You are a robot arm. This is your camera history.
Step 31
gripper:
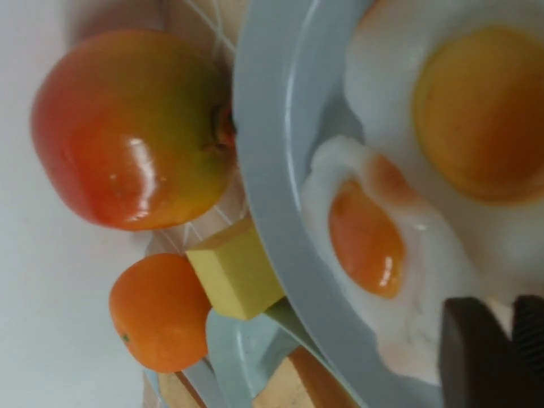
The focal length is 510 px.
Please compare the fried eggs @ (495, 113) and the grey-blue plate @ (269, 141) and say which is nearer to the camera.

The fried eggs.

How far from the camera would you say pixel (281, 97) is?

About 6.9 inches.

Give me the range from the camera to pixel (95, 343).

About 19.6 inches.

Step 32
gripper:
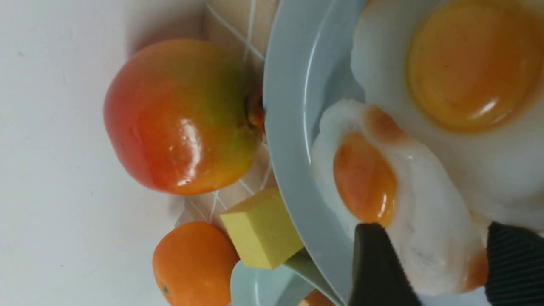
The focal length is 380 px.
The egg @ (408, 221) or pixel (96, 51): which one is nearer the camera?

The egg @ (408, 221).

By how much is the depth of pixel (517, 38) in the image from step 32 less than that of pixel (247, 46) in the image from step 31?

2.7 inches.

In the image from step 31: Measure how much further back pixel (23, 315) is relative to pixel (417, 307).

About 9.0 inches.

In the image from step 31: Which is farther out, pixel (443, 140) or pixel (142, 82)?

Pixel (142, 82).

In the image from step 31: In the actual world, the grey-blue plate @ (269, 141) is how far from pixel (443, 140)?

About 3.2 inches.

